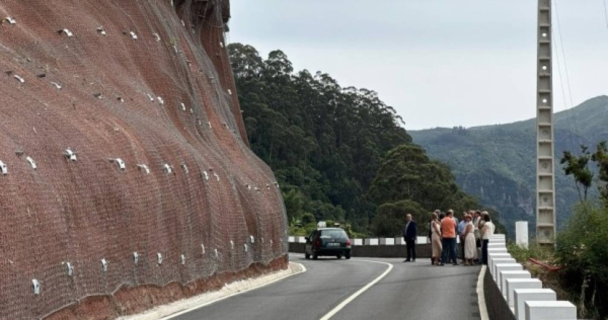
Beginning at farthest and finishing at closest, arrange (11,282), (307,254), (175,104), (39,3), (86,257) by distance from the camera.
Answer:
(307,254) → (175,104) → (39,3) → (86,257) → (11,282)

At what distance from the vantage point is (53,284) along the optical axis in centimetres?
1659

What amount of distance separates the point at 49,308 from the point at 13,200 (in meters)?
1.82

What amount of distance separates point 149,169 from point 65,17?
6.66 m

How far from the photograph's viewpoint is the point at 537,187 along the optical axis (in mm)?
49906

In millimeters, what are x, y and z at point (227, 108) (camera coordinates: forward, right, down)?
(45344, -2974, -2007)

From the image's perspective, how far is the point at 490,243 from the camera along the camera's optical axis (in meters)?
30.1

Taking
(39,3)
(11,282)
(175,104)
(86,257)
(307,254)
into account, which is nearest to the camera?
(11,282)

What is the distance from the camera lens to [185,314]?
2161cm

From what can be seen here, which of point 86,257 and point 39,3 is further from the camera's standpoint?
point 39,3

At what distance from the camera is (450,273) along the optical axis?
33.2 metres

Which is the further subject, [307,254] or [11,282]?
[307,254]

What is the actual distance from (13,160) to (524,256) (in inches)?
802

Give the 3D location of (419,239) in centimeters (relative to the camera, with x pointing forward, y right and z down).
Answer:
(5688, 562, 384)

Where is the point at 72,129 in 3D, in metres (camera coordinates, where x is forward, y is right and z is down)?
(20.09, -3.98, -0.52)

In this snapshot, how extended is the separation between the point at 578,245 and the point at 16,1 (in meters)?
14.9

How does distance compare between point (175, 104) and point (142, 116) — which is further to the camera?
point (175, 104)

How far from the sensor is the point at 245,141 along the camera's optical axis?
51156 mm

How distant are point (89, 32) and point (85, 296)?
40.1 feet

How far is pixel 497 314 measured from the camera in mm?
17969

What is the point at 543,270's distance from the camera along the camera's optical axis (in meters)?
30.9

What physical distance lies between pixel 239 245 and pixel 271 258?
4540 mm

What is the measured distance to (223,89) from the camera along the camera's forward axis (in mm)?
50844
